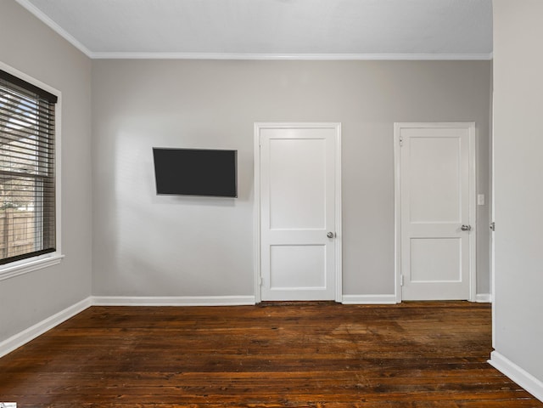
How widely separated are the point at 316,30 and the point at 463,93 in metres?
1.91

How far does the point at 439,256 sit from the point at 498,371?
153cm

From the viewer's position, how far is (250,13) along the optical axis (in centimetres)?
267

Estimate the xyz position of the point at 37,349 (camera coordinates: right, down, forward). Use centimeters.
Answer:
(-190, 118, 244)

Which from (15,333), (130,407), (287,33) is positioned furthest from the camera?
(287,33)

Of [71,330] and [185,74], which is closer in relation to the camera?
[71,330]

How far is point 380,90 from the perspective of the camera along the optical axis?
3473 millimetres

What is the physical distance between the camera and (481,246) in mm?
3494

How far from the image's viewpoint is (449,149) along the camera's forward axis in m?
3.47

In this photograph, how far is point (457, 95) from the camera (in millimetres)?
3482

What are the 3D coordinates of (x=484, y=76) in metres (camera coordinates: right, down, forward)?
(2.48, -1.48, 3.49)

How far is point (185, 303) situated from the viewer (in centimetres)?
345

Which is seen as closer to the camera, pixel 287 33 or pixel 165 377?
pixel 165 377

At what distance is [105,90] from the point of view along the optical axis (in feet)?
11.2

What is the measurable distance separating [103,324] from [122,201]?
130 cm

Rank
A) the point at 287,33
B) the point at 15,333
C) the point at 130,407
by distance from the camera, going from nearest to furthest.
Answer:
the point at 130,407
the point at 15,333
the point at 287,33

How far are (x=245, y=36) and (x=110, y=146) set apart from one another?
1923 mm

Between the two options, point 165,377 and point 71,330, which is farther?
point 71,330

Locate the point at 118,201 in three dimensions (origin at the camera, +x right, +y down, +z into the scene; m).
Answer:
(-1.75, -0.03, 3.44)

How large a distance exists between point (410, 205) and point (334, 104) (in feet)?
4.77

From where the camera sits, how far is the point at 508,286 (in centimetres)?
207

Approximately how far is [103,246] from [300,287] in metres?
2.32

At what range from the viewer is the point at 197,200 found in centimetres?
345
